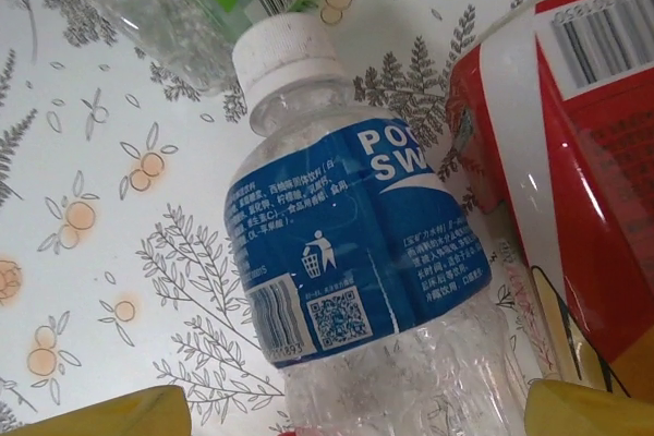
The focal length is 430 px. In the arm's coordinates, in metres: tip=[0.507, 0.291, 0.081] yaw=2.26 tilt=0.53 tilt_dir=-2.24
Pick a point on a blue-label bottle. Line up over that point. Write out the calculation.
Blue-label bottle: pixel (360, 274)
Spot straight below the gripper: (376, 352)
Error right in the picture ~ 0.002 m
Error up in the picture ~ 0.029 m
Picture right, in the arm's axes = (cos(yaw), sin(yaw)) = (cos(2.26), sin(2.26)) = (-0.636, 0.772)
Picture up, in the arm's axes = (-sin(yaw), cos(yaw)) = (-0.772, -0.636)
Move = error right * picture right + error up * picture up = 0.002 * (-0.636, 0.772) + 0.029 * (-0.772, -0.636) = (-0.024, -0.017) m
Goal = tip + move = (0.507, 0.291) + (-0.024, -0.017) = (0.483, 0.274) m
Length of the move = sqrt((-0.024)**2 + (-0.017)**2) = 0.029 m
Lined up to begin with (within 0.02 m)? 0.029 >= 0.02, so no
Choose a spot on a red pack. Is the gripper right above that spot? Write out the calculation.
Red pack: pixel (594, 143)
Spot straight below the gripper: (376, 352)
Error right in the picture ~ 0.050 m
Error up in the picture ~ 0.054 m
Picture right, in the arm's axes = (cos(yaw), sin(yaw)) = (cos(2.26), sin(2.26)) = (-0.636, 0.772)
Picture up, in the arm's axes = (-sin(yaw), cos(yaw)) = (-0.772, -0.636)
Move = error right * picture right + error up * picture up = 0.050 * (-0.636, 0.772) + 0.054 * (-0.772, -0.636) = (-0.073, 0.004) m
Goal = tip + move = (0.507, 0.291) + (-0.073, 0.004) = (0.434, 0.295) m
Length of the move = sqrt((-0.073)**2 + 0.004**2) = 0.073 m
Lined up (within 0.02 m)? 0.073 >= 0.02, so no
